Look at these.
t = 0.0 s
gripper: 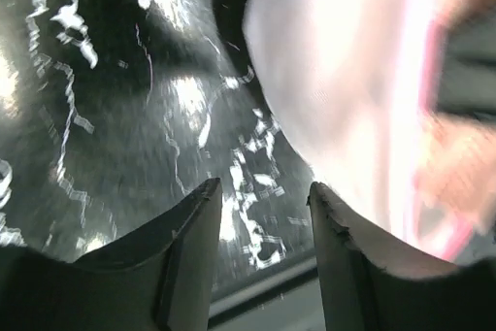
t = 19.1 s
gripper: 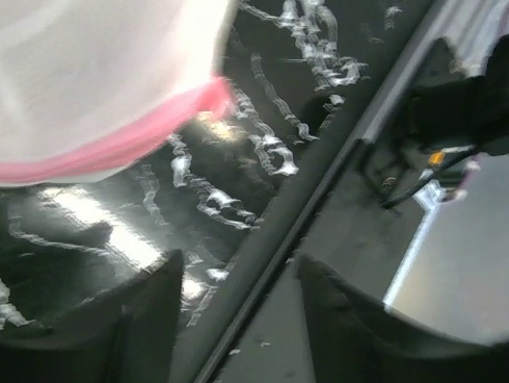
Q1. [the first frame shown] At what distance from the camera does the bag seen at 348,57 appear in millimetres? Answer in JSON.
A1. {"answer_mm": 151}

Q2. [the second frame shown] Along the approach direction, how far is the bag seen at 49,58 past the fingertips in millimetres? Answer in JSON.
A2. {"answer_mm": 18}

